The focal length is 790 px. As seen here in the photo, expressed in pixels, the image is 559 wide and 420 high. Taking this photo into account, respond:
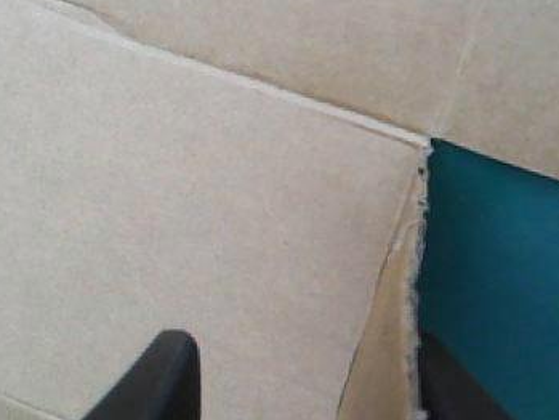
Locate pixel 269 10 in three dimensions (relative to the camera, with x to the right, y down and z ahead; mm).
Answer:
(-2, -41, 161)

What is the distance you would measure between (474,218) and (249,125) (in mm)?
52

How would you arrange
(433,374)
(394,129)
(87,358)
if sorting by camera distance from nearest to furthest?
(433,374), (394,129), (87,358)

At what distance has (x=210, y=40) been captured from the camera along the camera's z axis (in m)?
0.17

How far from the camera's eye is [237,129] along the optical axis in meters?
0.17

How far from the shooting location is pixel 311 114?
16.6 cm

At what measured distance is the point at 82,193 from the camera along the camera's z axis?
0.642 ft

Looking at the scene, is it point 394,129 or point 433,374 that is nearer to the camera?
point 433,374

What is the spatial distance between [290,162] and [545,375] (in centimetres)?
7.1

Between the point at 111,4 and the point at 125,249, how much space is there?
6.0 cm

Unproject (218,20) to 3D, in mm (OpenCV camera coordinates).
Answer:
(-13, -40, 166)

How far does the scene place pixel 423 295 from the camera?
0.17 m

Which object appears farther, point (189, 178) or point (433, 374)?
point (189, 178)

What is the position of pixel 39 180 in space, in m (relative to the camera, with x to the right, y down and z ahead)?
(-0.060, -0.007, 0.199)

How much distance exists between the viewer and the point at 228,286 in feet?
0.62

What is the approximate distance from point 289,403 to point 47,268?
0.234ft

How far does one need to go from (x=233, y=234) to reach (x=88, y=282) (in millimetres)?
45

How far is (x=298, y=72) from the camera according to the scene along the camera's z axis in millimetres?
164

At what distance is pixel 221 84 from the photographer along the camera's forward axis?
17.1cm

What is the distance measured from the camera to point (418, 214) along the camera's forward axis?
6.48 inches

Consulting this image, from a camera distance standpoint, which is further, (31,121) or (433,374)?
(31,121)

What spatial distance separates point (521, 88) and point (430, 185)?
1.08 inches

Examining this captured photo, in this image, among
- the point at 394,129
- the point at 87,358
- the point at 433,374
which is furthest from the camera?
the point at 87,358
